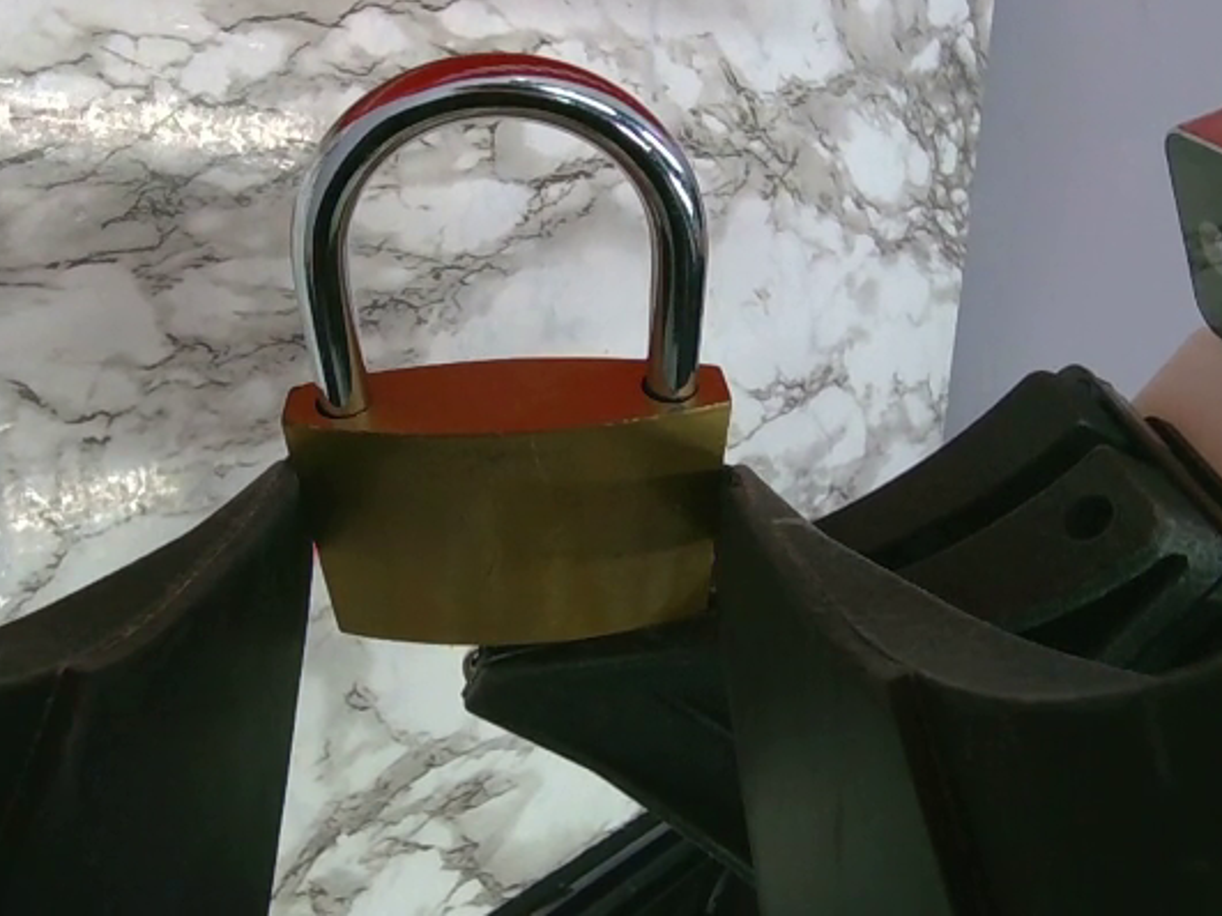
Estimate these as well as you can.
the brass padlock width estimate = 2.2 inches
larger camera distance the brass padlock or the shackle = the brass padlock
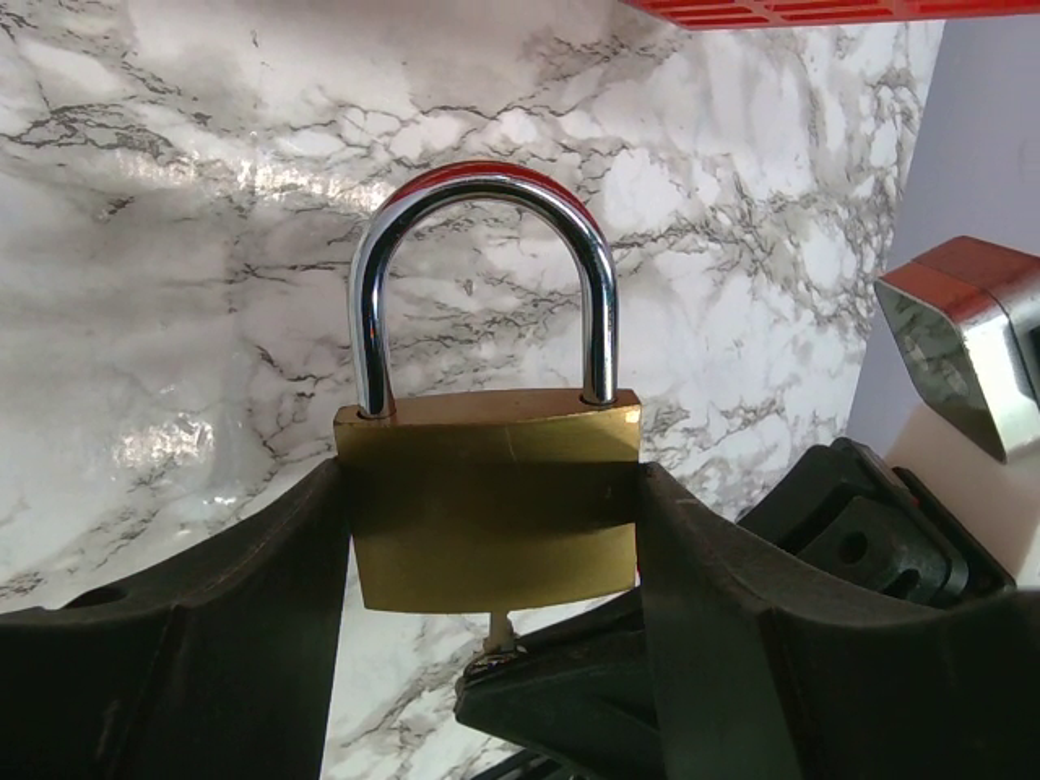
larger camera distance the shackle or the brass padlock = the brass padlock
